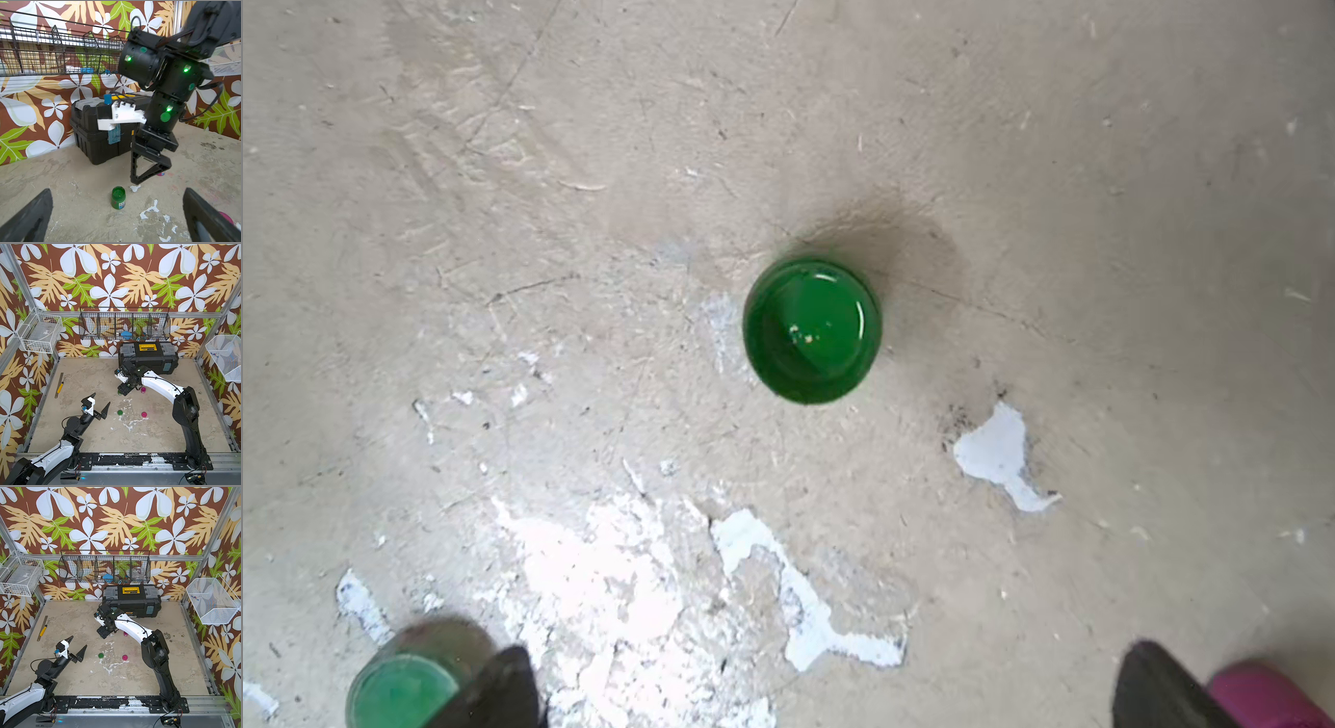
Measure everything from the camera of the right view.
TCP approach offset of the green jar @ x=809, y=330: 3.0 inches
